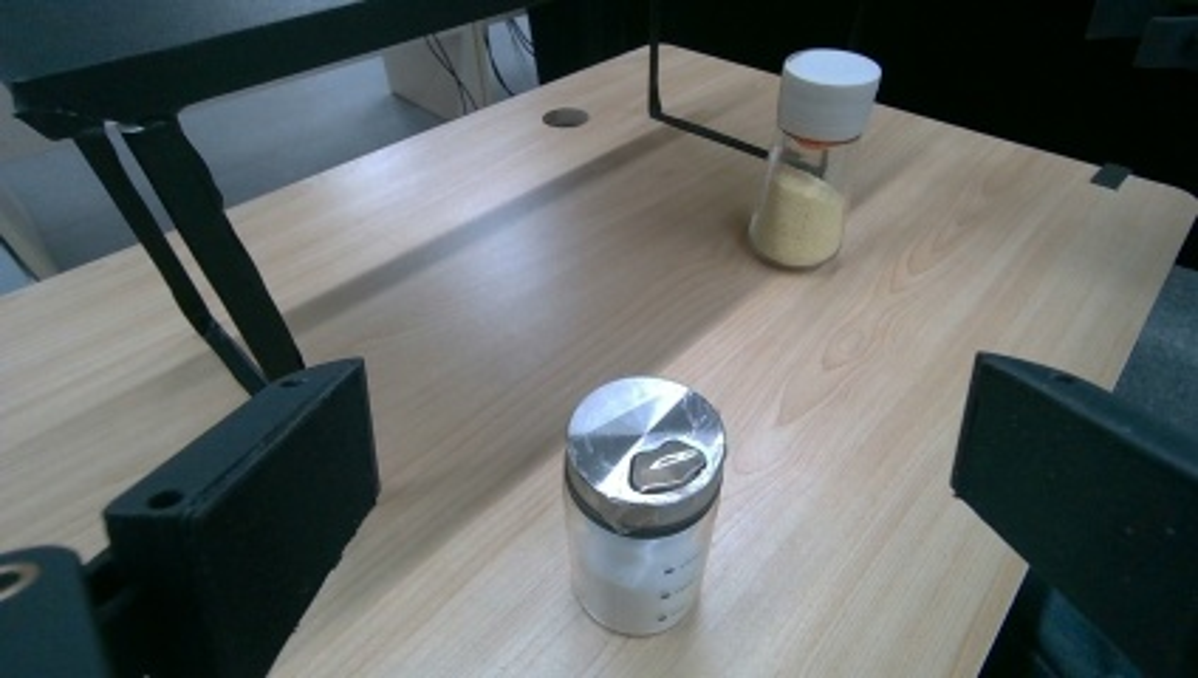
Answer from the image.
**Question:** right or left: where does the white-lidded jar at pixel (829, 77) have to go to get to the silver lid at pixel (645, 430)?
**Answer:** left

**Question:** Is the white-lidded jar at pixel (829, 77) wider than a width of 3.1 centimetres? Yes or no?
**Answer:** yes

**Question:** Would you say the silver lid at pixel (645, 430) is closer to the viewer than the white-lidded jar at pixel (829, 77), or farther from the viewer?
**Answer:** closer

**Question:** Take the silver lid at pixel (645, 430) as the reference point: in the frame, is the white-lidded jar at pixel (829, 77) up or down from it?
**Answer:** up

